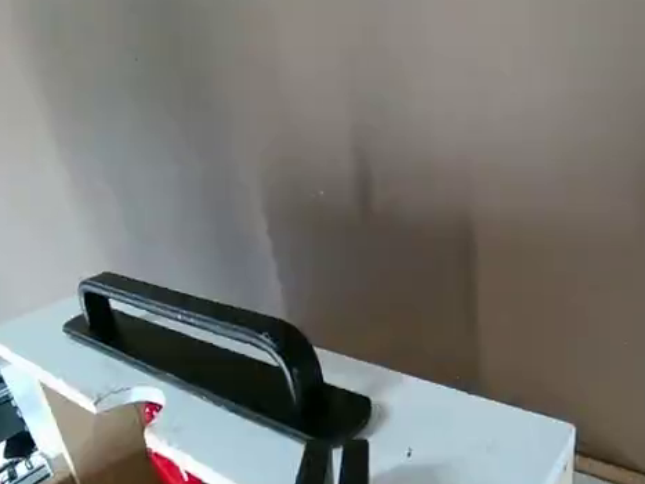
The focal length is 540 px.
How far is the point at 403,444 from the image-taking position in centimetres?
17.0

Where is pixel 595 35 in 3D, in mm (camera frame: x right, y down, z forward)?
(116, -88, 222)

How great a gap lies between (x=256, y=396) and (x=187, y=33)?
29.7cm

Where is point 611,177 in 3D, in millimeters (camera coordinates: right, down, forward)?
(133, -30, 237)

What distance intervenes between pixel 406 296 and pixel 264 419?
177 millimetres

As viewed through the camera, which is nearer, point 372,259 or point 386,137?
point 386,137

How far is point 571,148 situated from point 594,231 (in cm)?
4.2

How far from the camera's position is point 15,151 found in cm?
69.8

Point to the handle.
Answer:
[202,335]

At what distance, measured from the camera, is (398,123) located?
1.004ft

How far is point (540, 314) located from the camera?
0.286 meters

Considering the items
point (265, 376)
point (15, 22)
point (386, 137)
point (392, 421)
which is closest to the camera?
point (392, 421)

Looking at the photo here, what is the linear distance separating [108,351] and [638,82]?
27.0 cm

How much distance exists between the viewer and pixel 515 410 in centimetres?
17.6

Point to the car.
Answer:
[174, 469]

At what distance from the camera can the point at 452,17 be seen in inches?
10.36

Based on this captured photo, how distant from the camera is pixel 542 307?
0.929ft

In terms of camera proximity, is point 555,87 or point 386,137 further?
point 386,137

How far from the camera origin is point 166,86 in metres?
0.441
